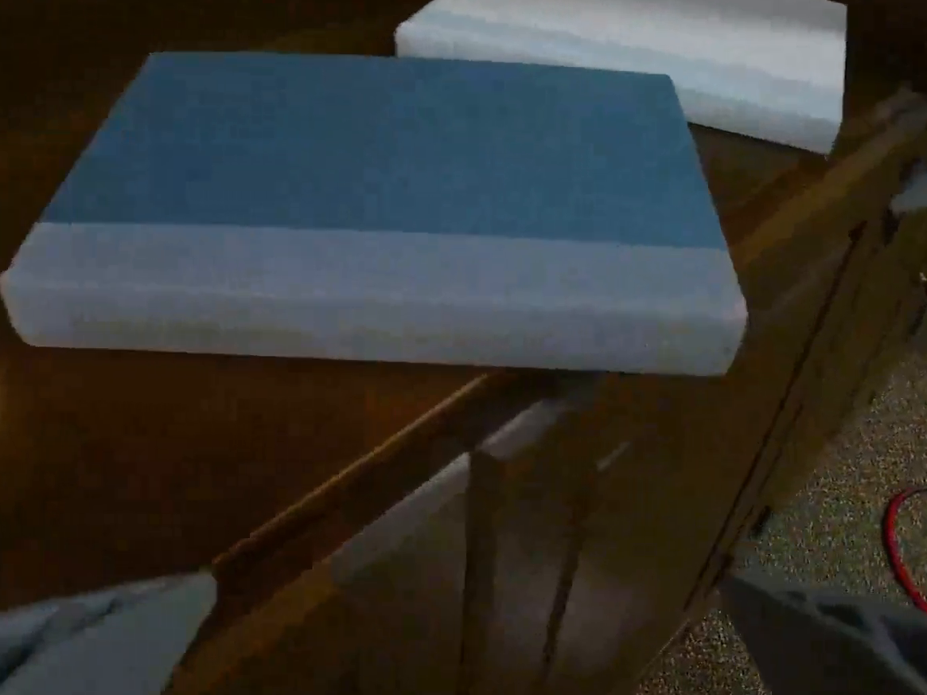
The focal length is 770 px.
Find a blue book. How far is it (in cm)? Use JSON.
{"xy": [257, 204], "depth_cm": 27.1}
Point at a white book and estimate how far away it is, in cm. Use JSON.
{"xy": [753, 56], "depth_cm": 40.7}
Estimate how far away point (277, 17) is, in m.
0.45
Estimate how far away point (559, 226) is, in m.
0.27
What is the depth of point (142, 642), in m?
0.09
